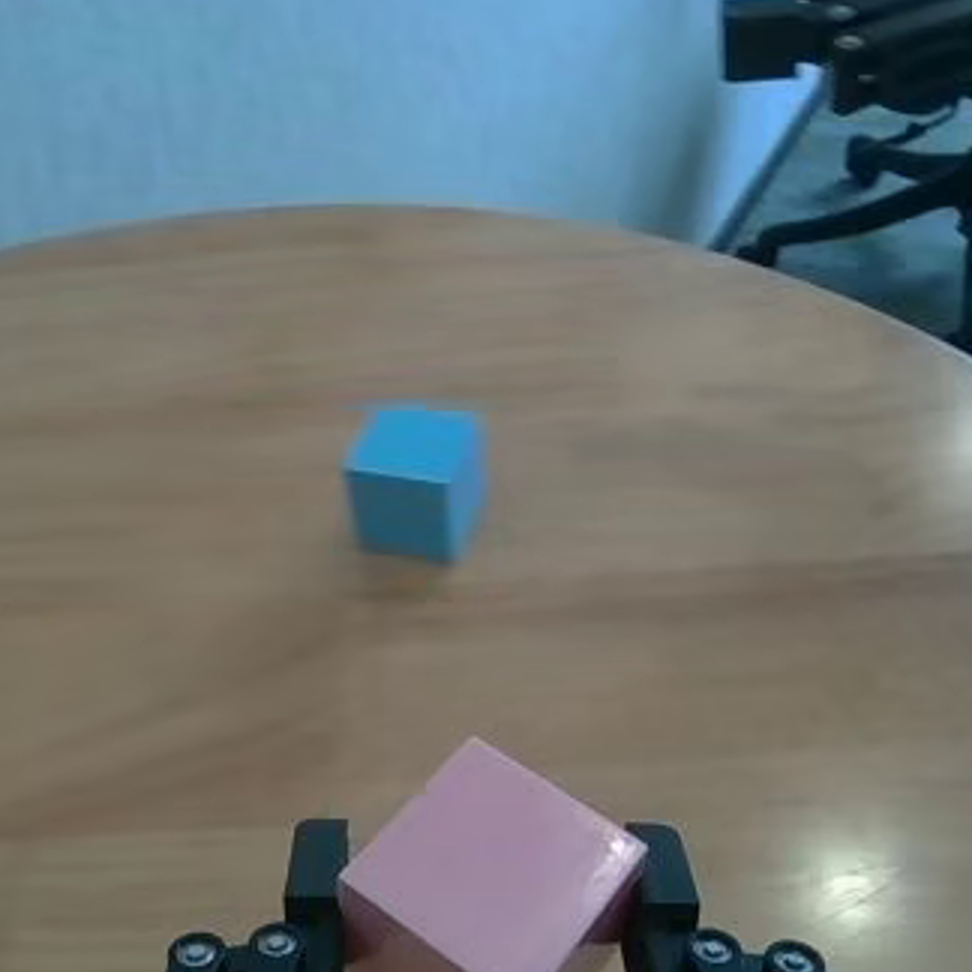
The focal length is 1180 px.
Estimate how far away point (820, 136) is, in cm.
212.5
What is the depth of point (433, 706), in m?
0.296
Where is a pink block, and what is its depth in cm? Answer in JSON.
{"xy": [481, 901], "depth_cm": 15.7}
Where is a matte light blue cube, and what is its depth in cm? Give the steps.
Pixel: (415, 466)
Edges: (408, 552), (423, 409)
Size in pixels = √((423 − 408)² + (552 − 409)²) = 144 px
Real size ≈ 4.0 cm
Distance from the camera = focal length × real size ÷ size in pixels = 1180 × 4.0 ÷ 144 = 32.8 cm
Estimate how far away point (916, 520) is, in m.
0.328
